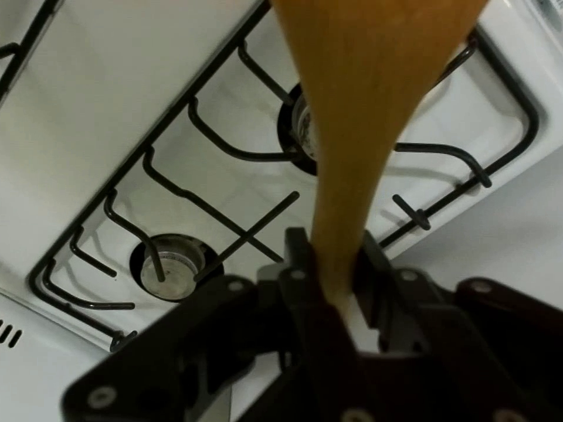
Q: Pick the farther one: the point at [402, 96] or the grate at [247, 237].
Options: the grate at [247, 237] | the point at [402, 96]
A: the grate at [247, 237]
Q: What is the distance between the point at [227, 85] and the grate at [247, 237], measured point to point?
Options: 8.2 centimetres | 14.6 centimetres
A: 14.6 centimetres
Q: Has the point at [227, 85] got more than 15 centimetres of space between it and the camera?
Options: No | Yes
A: Yes
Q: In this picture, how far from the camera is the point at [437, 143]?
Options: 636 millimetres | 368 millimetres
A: 368 millimetres
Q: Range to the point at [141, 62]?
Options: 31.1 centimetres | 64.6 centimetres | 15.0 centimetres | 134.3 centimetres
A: 31.1 centimetres
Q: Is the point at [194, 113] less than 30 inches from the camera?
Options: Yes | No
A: Yes
